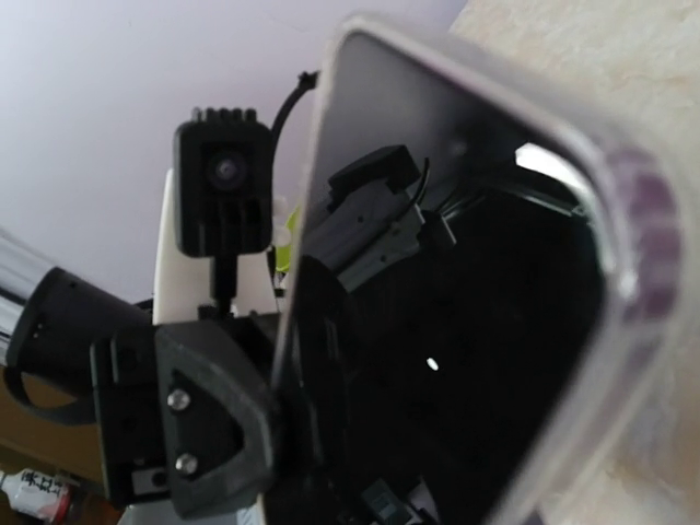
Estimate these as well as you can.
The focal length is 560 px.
The z-distance from the camera to the surface at (x=187, y=146) is 18.9 cm.
The surface at (x=70, y=94) and the surface at (x=117, y=54) sit about 7.9 cm from each other.
From the lens, the surface at (x=584, y=56) is about 37.6 cm away.
From the viewpoint, the surface at (x=117, y=54) is farther than the surface at (x=222, y=232) by approximately 42.1 cm.
The distance from the surface at (x=70, y=491) to the surface at (x=187, y=146) is 89.6 cm.
The camera sees the surface at (x=70, y=94) at a depth of 63.1 cm.
Straight-line distance, the surface at (x=230, y=249) to the surface at (x=584, y=56): 31.5 cm.
